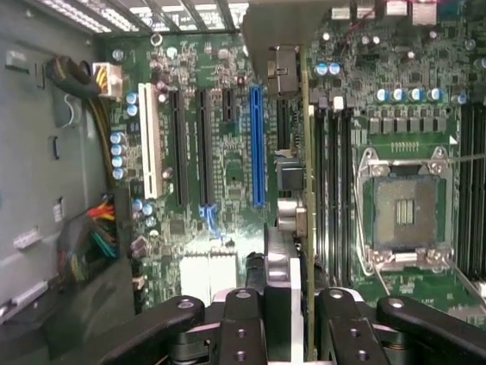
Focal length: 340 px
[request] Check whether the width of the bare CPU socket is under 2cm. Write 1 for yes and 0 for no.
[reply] 0
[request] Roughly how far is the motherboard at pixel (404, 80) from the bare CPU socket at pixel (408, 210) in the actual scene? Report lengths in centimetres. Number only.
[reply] 10.2
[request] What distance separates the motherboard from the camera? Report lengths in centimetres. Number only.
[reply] 26.0
